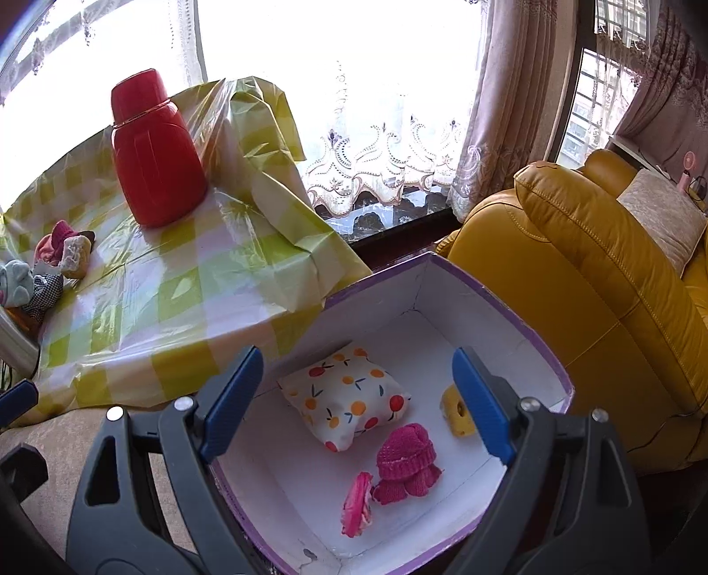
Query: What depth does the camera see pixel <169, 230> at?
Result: 311 millimeters
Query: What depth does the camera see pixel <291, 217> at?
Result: 265 millimeters
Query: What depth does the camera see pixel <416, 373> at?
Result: 329 millimeters
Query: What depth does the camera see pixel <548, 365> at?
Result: 223 millimeters
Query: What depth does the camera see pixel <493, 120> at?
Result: 783 millimeters
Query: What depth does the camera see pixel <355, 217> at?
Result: 1181 millimeters
